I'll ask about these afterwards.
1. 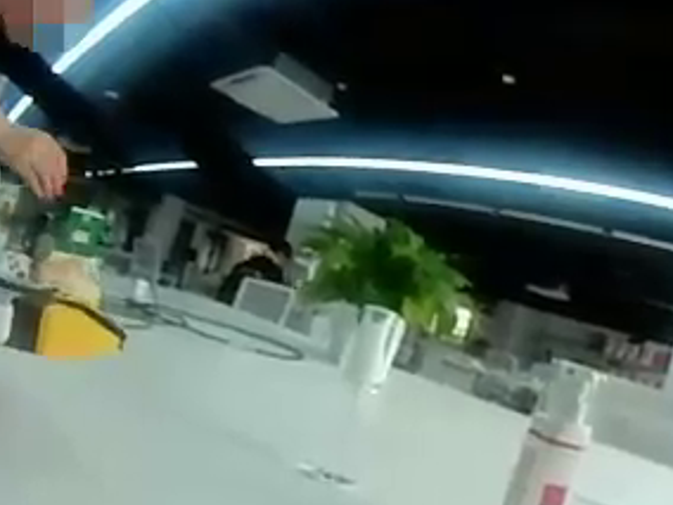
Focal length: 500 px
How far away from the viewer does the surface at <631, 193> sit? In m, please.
3.48 m
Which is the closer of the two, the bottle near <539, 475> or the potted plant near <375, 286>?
the bottle
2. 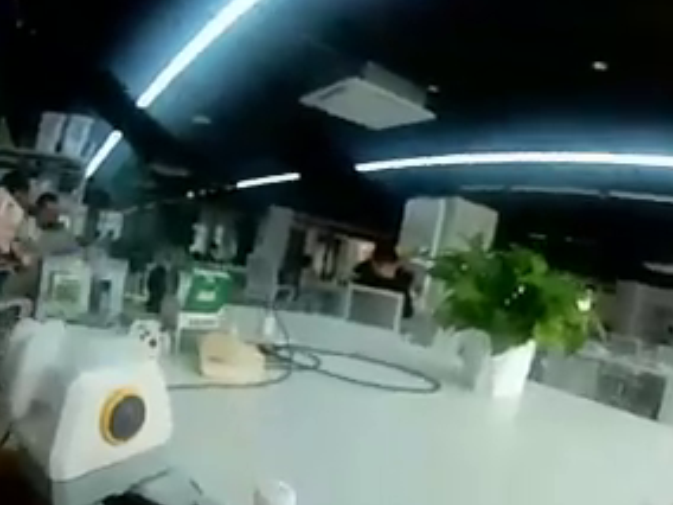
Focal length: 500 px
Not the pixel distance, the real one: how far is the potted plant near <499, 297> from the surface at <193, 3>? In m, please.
3.40 m
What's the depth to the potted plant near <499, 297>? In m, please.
0.91 m
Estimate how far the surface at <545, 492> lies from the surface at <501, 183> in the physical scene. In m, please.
5.00 m
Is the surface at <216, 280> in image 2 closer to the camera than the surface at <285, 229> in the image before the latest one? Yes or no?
yes
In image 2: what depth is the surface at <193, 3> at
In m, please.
3.31 m
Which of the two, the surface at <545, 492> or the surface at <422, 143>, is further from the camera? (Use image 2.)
the surface at <422, 143>
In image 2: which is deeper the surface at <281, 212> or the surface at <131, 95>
the surface at <281, 212>
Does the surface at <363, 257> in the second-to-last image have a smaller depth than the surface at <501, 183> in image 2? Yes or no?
yes
